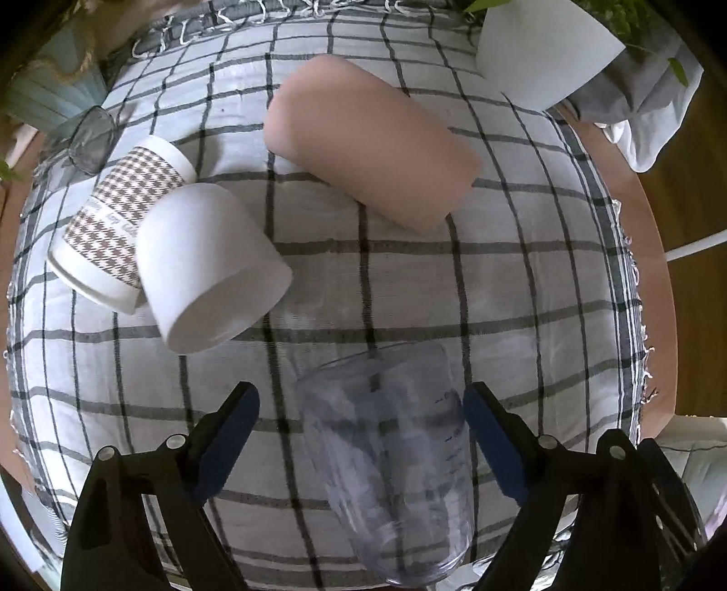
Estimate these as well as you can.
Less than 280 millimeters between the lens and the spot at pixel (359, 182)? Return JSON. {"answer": true}
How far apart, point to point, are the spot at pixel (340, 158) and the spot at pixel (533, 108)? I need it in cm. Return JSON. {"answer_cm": 27}
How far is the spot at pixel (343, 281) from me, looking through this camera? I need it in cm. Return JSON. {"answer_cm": 16}
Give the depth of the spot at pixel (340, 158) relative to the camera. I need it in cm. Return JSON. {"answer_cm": 12}
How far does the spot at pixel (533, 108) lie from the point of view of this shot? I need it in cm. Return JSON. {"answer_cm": 20}
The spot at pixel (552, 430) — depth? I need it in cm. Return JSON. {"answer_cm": 16}
